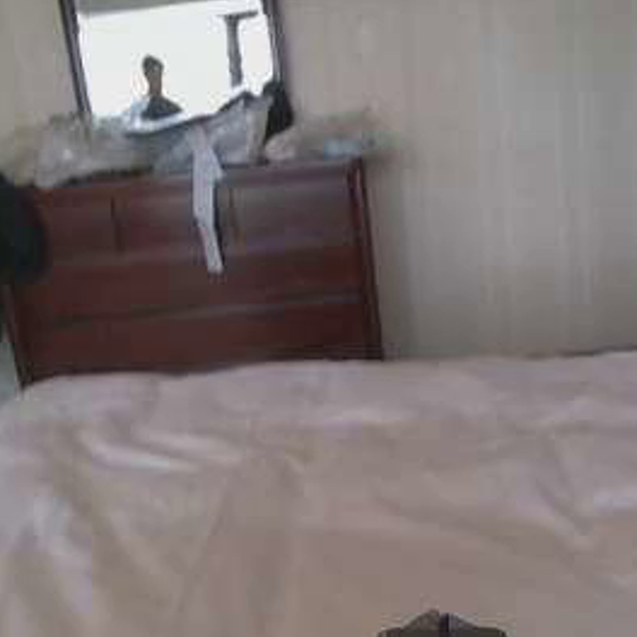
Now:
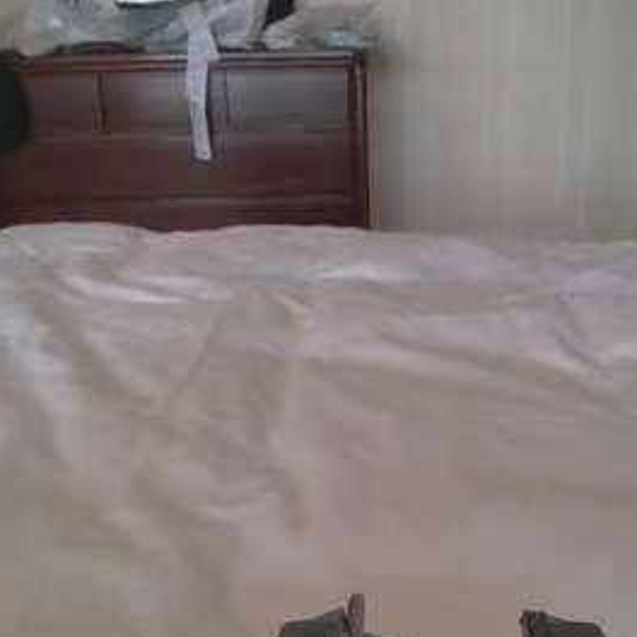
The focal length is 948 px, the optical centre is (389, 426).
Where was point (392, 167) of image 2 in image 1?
[398, 259]
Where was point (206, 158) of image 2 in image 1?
[217, 270]
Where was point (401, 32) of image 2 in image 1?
[396, 134]
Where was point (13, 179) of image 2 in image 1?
[36, 304]
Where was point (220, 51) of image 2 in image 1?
[224, 169]
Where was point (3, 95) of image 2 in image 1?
[23, 229]
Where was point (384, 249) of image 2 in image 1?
[383, 387]
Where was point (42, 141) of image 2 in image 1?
[61, 266]
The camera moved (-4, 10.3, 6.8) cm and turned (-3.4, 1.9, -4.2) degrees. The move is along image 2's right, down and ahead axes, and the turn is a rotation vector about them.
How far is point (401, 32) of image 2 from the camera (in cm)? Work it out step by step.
In image 1: (396, 134)
Lens distortion: small
Corrected for the turn = (396, 134) rotated by (3.4, -1.9, 4.2) degrees = (388, 71)
Disparity in y = 71 - 32 = 39 px
Pixels from centre = 71 - 426 = -355 px
Depth = (focal length × move down - pixels from centre × move ahead) / disparity = (948 × 10.3 - (-355) × 6.8) / 39 = (9764.4 - (-2414)) / 39 = 12178.4 / 39 = 312.3 cm
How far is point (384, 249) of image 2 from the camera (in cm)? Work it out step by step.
In image 1: (383, 387)
Lens distortion: small
Corrected for the turn = (383, 387) rotated by (3.4, -1.9, 4.2) degrees = (356, 329)
Disparity in y = 329 - 249 = 80 px
Pixels from centre = 329 - 426 = -97 px
Depth = (focal length × move down - pixels from centre × move ahead) / disparity = (948 × 10.3 - (-97) × 6.8) / 80 = (9764.4 - (-659.6)) / 80 = 10424 / 80 = 130.3 cm
